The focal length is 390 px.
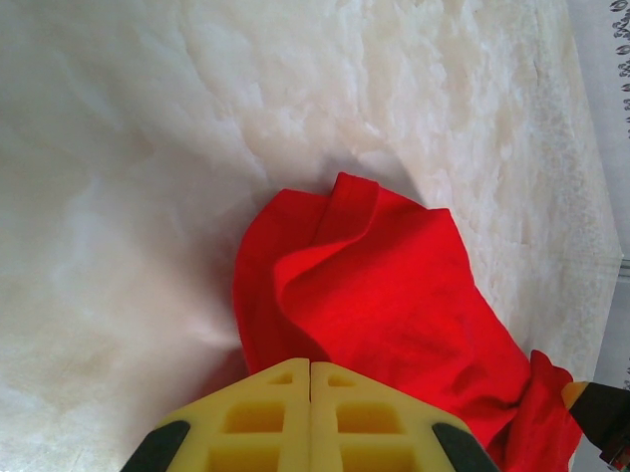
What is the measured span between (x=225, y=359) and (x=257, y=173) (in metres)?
0.087

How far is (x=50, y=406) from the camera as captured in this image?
13.1 cm

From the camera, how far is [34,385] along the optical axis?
0.127 metres

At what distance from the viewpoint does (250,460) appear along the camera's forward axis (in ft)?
0.197

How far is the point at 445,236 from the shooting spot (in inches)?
8.97

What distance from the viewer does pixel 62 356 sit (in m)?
0.132

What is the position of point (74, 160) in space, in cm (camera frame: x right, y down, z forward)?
(-8.1, -2.5, 13.0)

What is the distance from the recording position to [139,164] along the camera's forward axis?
0.474 feet

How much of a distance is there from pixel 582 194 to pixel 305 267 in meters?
0.540

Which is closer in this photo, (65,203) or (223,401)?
(223,401)

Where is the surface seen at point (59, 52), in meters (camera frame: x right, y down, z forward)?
(-0.083, -0.060, 0.124)

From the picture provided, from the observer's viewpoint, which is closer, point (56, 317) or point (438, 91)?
point (56, 317)

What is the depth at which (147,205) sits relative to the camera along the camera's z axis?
0.485 feet

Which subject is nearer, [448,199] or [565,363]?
[448,199]

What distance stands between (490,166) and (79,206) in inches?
12.73

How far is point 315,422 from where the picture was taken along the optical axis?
0.064 meters

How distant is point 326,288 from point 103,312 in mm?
90
